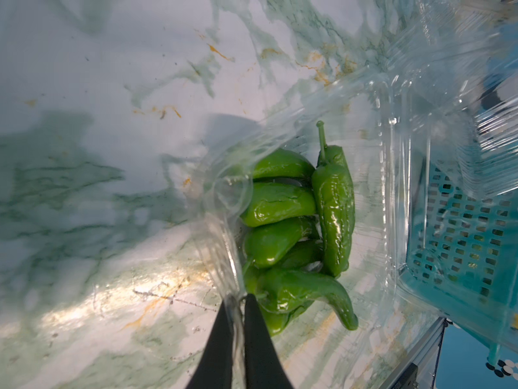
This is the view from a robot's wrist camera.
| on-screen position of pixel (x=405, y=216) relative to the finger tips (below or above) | Above |
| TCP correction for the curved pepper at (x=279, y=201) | 1 in to the right, 1 in up |
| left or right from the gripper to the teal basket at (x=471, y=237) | Right |
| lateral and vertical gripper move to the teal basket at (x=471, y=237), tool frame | 11 in to the right, 4 in down |
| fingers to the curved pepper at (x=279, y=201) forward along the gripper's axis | 2 in |
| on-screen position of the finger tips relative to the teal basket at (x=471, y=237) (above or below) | Below |
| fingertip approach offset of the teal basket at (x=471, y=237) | 6 in |
